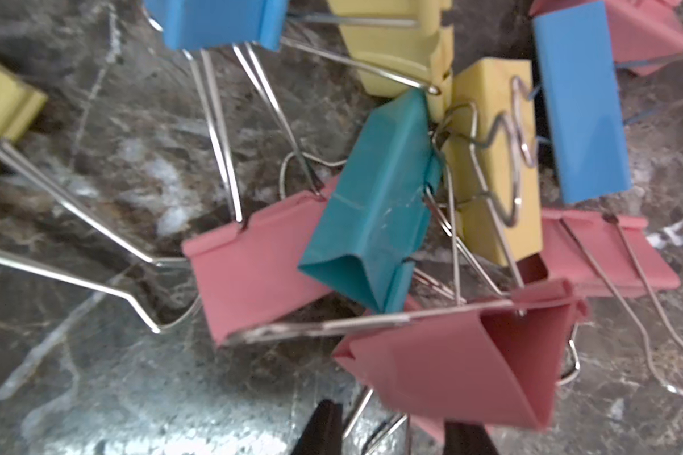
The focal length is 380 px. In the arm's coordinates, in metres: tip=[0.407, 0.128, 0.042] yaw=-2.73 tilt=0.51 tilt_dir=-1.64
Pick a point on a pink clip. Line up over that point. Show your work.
Pink clip: at (455, 364)
Going straight down, the gripper lands at: (368, 372)
Gap right in the picture ≈ 0.004 m
Gap up in the picture ≈ 0.026 m
Picture right, in the arm's axes = (cos(yaw), sin(yaw)) = (cos(-2.73), sin(-2.73)) = (-0.916, -0.400)
Picture up, in the arm's axes = (-sin(yaw), cos(yaw)) = (0.400, -0.916)
Move = gap right × picture right + gap up × picture up = 0.004 × (-0.916, -0.400) + 0.026 × (0.400, -0.916) = (0.007, -0.025) m
New position = tip + move = (0.407, 0.128) + (0.007, -0.025) = (0.414, 0.103) m
Distance to move = √(0.007² + (-0.025)²) = 0.026 m
Lined up already (within 0.02 m)? 0.026 ≥ 0.02, so no
